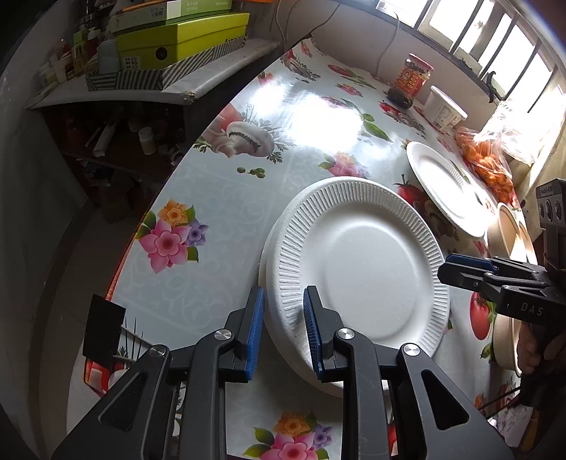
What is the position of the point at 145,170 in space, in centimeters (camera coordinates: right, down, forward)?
(-36.6, -17.9, 48.3)

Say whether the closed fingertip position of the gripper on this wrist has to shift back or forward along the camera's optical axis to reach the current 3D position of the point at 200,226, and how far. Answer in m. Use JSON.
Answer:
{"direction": "forward", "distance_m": 0.025}

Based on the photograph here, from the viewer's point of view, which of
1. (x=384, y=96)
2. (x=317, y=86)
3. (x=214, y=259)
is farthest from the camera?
(x=384, y=96)

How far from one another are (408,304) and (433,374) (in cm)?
11.6

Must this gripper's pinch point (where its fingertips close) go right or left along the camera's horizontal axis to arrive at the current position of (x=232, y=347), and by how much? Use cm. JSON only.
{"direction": "left", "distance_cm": 1.9}

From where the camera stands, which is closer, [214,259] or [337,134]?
[214,259]

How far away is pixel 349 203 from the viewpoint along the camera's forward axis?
168 mm

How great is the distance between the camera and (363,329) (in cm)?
13.5

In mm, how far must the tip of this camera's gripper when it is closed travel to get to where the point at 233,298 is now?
33

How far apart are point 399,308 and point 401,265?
37mm

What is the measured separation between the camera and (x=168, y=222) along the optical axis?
0.150m

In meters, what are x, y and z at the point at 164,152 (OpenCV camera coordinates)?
(-0.320, -0.231, 0.500)

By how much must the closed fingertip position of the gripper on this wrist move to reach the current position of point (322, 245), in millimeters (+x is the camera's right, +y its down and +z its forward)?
(29, -29, 23)

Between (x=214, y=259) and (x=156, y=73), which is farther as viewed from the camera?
(x=156, y=73)

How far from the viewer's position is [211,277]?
141mm

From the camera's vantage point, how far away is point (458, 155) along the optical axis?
0.359m

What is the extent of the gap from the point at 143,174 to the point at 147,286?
19.48 inches

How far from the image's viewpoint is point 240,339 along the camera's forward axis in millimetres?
76

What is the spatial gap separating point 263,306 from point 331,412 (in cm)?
9.6

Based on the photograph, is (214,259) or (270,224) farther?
(270,224)

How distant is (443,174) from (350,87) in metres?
0.248

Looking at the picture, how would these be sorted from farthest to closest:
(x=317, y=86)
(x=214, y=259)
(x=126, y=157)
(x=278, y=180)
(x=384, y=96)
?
(x=126, y=157)
(x=384, y=96)
(x=317, y=86)
(x=278, y=180)
(x=214, y=259)

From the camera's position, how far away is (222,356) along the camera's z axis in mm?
71

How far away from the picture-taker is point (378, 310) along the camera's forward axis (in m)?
0.144

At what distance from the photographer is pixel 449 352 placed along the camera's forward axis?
146 mm

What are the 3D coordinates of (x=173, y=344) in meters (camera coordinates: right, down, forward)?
(-0.070, 0.069, 0.116)

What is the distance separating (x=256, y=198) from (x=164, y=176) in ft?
1.436
